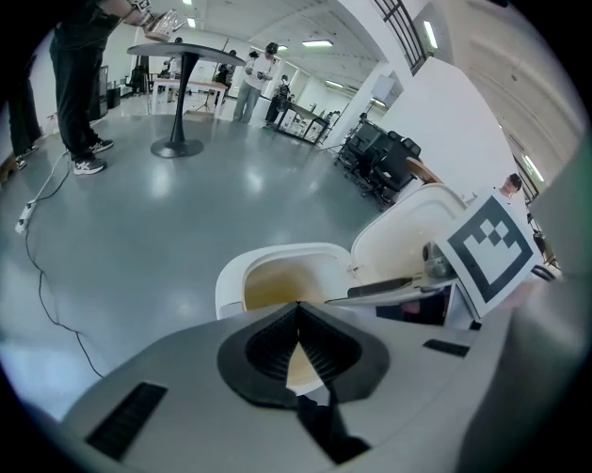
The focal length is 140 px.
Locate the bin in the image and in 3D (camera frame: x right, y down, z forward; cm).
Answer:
(234, 278), at (-7.8, 5.4, 16.8)

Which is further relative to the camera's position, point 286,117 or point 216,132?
point 286,117

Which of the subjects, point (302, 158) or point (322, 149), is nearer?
point (302, 158)

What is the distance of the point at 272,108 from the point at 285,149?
2085 millimetres

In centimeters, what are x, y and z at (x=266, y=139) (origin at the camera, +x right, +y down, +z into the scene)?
(-38.5, -128.5, 164.0)

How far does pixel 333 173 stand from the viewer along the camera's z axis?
194.3cm

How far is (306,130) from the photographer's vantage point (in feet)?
8.406

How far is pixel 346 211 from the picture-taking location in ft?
4.597

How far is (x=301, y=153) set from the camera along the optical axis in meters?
1.862

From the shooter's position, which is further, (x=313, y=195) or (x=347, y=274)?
(x=313, y=195)

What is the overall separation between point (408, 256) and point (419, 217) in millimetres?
71

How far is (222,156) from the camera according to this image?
0.993 m

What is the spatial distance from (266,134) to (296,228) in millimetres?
1698

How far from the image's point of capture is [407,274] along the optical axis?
21.6 cm

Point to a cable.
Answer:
(40, 269)

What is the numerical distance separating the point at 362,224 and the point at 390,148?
1656 millimetres

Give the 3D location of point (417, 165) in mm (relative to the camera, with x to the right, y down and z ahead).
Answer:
(831, -482, 735)

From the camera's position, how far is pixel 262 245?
72.0cm

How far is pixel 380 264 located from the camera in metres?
0.256
